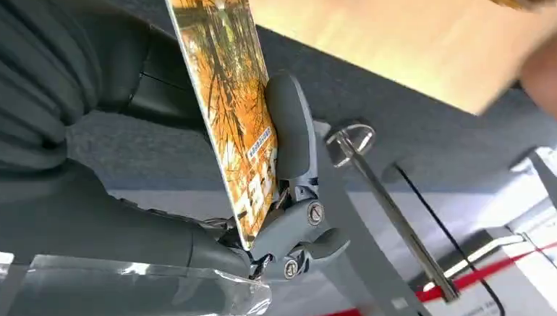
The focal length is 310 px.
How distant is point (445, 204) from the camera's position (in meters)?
3.314

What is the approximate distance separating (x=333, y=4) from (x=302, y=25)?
3.3cm

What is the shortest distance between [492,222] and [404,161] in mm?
3589

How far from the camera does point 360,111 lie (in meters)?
1.649

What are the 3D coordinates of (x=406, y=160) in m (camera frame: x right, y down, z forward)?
(0.927, 0.018, 2.251)

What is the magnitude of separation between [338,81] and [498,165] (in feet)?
8.377

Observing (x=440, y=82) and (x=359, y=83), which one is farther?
(x=359, y=83)

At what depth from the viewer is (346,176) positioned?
2094mm

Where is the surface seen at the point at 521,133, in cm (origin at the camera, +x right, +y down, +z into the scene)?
(216.0, -21.6, 271.8)

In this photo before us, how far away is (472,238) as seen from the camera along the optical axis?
4.880m

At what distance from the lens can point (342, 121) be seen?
5.445ft

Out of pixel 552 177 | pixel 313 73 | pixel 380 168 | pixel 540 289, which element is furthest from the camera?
pixel 540 289

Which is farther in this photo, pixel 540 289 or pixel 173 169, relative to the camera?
pixel 540 289

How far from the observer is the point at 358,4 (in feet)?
0.955

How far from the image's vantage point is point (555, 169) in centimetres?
308.0

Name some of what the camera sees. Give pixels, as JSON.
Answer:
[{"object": "card", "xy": [231, 106]}]

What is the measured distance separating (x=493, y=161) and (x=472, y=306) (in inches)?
107.10

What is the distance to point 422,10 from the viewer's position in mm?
321
